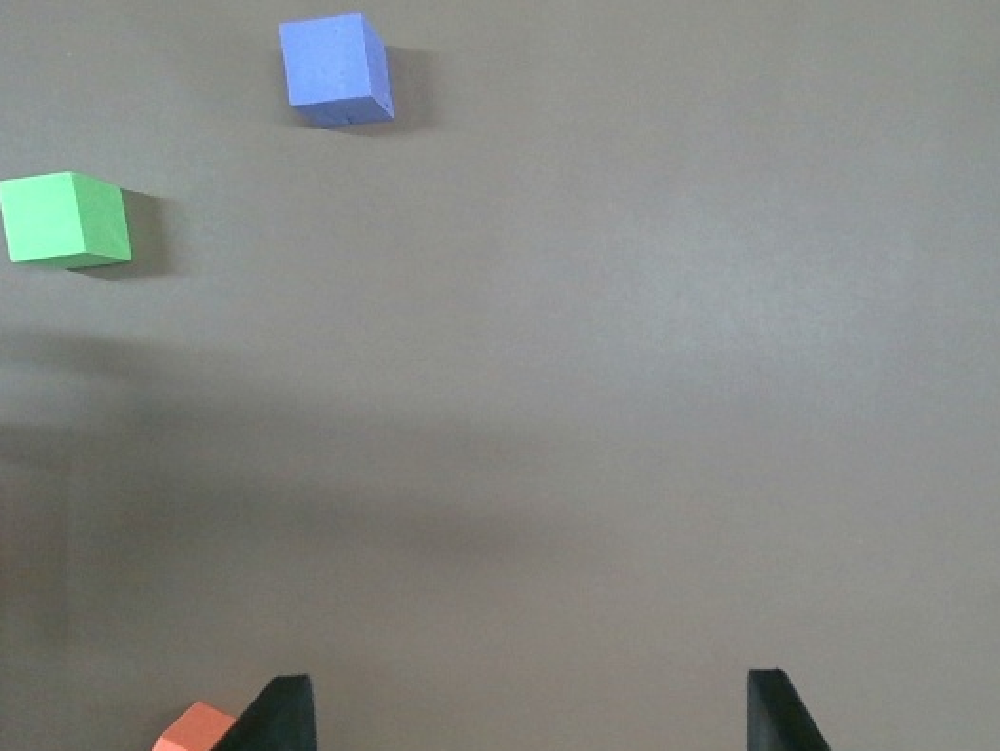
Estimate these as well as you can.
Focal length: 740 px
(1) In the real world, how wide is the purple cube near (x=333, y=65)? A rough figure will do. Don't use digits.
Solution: Eight centimetres.
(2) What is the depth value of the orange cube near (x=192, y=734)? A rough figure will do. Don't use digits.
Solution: Sixty-one centimetres.
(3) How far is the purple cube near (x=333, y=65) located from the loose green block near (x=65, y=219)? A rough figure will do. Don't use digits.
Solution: Twenty-three centimetres.
